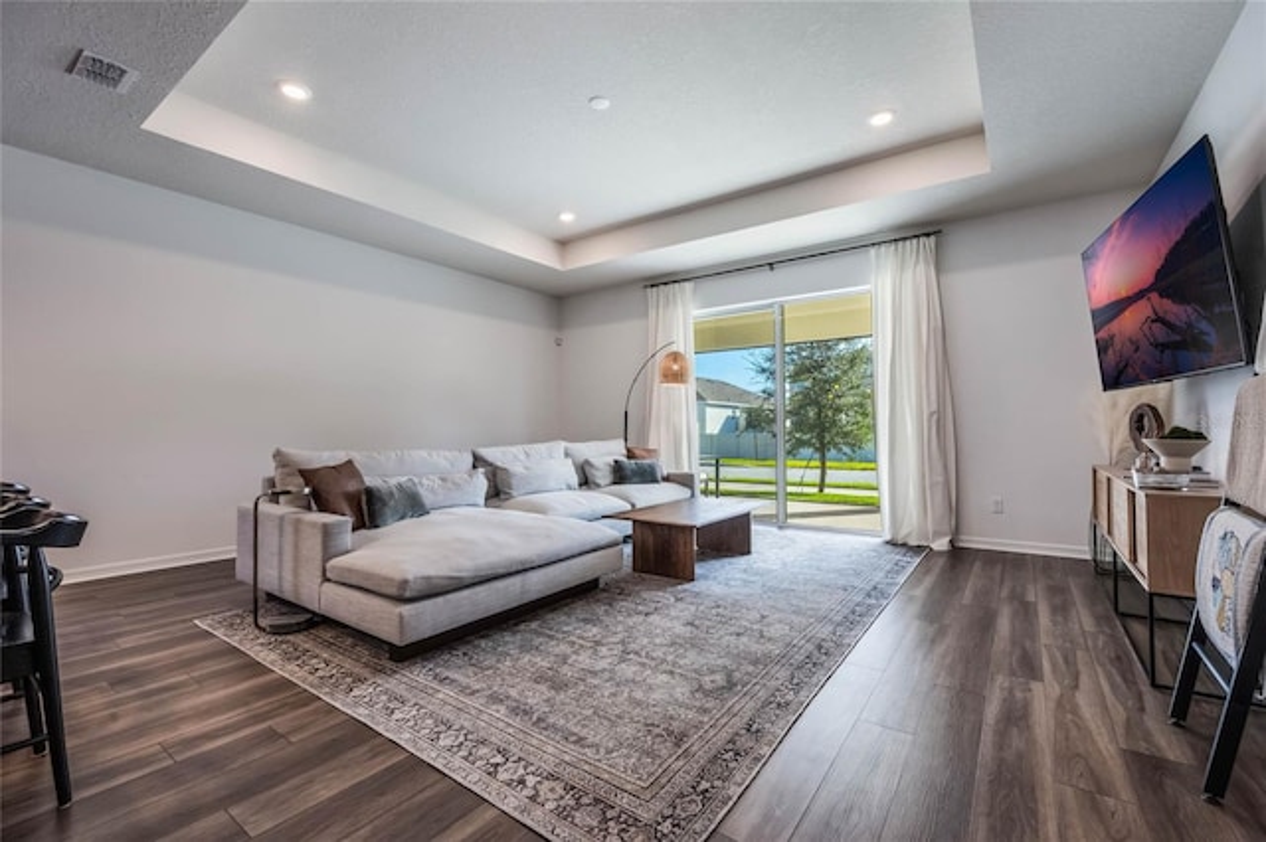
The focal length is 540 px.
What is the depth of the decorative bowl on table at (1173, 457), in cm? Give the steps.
Endpoints: (1144, 442), (1209, 443)
Real size ≈ 28.5 cm
Size in pixels = √((1209 - 1144)² + (443 - 442)²) = 65 px
Distance = focal length · real size / size in pixels = 540 · 28.5 / 65 = 236.8 cm
